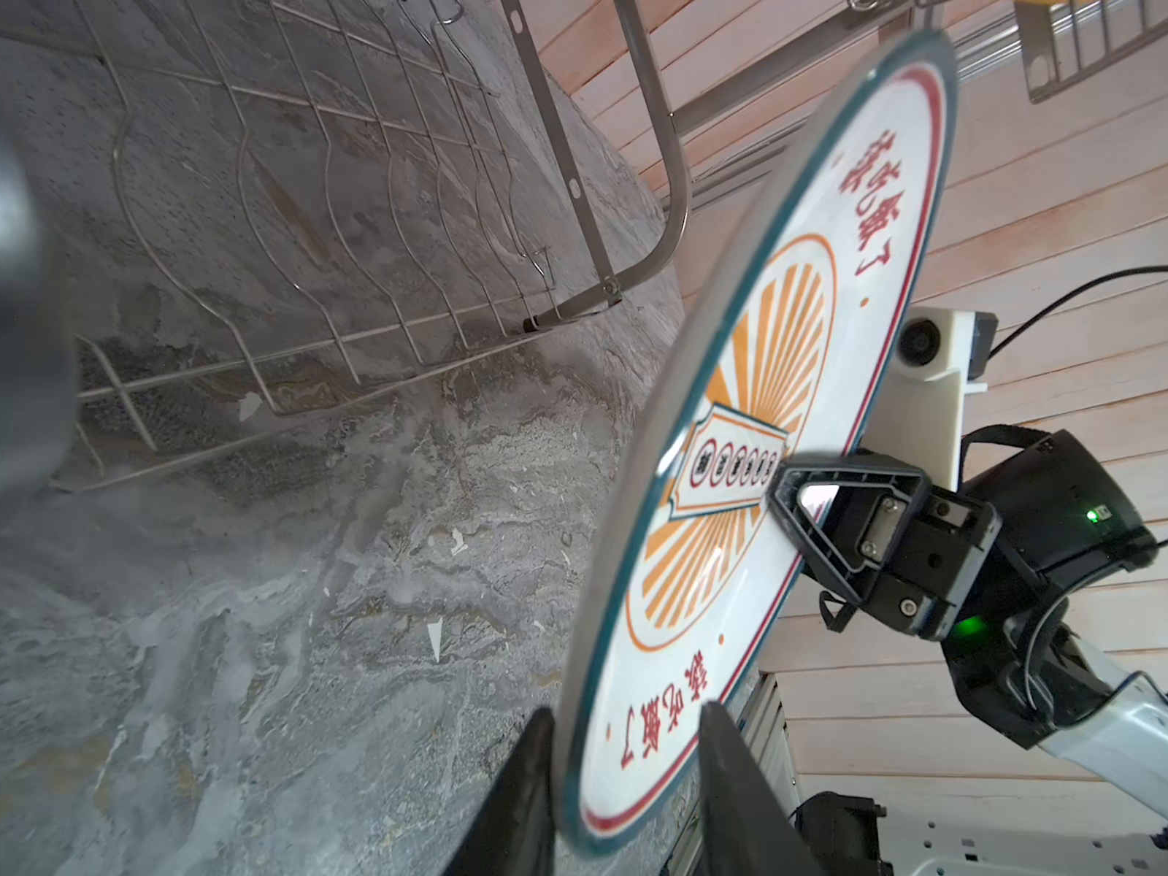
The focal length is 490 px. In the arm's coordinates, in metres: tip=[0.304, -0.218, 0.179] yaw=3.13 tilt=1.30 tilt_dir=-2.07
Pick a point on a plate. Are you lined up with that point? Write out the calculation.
Plate: pixel (772, 369)
Spot straight below the gripper: (609, 726)
Error right in the image ≈ 0.007 m
Error up in the image ≈ 0.072 m
Image right, in the arm's axes = (cos(yaw), sin(yaw)) = (cos(3.13), sin(3.13)) = (-1.000, 0.012)
Image up, in the arm's axes = (-sin(yaw), cos(yaw)) = (-0.012, -1.000)
Move = error right × image right + error up × image up = 0.007 × (-1.000, 0.012) + 0.072 × (-0.012, -1.000) = (-0.008, -0.072) m
Target = tip + move = (0.304, -0.218) + (-0.008, -0.072) = (0.296, -0.290) m
Length of the move = √((-0.008)² + (-0.072)²) = 0.072 m
Lined up (within 0.02 m)? 0.072 ≥ 0.02, so no
